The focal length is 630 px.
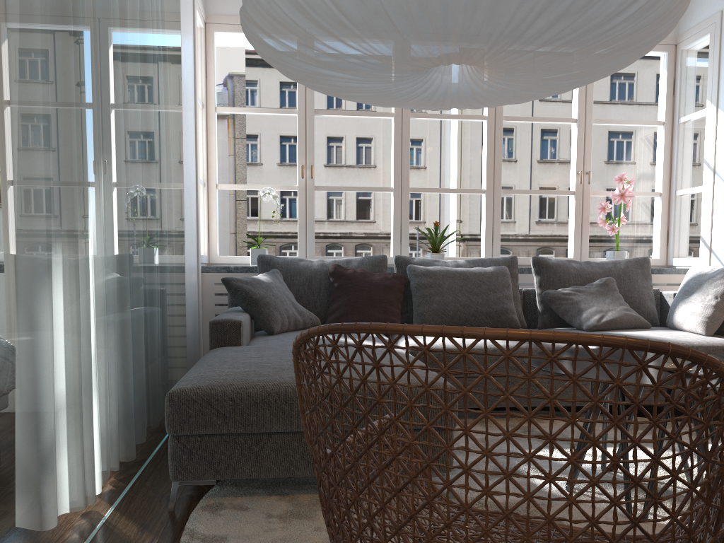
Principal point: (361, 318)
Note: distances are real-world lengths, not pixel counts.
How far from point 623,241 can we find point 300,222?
1978 inches

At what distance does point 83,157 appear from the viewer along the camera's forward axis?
1.79 meters

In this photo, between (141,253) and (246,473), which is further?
(141,253)

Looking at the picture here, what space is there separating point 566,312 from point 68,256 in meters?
2.94

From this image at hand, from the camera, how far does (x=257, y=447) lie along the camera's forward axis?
2.05 meters

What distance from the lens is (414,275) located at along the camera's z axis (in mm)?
3844

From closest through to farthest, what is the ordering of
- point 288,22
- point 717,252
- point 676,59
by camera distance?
point 288,22 → point 717,252 → point 676,59

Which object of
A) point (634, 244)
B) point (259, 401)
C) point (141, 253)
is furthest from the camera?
point (634, 244)

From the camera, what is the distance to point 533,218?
171 feet

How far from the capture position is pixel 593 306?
12.3 ft

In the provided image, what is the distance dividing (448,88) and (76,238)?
1.42 m

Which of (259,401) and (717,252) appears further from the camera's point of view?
(717,252)

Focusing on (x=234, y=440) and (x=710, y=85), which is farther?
(x=710, y=85)

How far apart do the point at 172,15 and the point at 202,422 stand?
2216 mm

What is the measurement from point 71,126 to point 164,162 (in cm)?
126

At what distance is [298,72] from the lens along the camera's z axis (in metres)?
2.21

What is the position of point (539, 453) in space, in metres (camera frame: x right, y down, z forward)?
(0.76, 0.58, 2.67)

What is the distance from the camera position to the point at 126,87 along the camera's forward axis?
2.26 metres

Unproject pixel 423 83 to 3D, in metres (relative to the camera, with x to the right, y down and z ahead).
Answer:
(0.22, -0.86, 2.28)

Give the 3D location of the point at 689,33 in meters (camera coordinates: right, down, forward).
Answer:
(2.37, -2.06, 4.51)

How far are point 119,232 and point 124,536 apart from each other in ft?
3.30

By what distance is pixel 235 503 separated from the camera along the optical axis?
210cm

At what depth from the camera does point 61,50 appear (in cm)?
163
